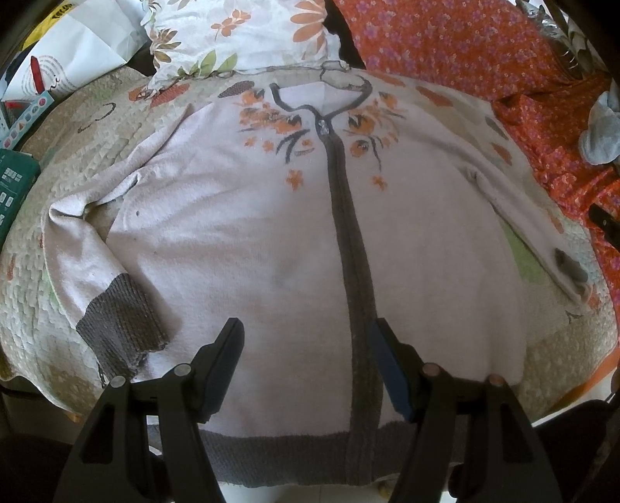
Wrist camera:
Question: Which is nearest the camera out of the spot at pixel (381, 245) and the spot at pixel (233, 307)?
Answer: spot at pixel (233, 307)

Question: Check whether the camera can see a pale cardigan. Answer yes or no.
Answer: yes

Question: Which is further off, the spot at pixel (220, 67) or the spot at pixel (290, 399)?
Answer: spot at pixel (220, 67)

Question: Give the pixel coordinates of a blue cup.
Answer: not in view

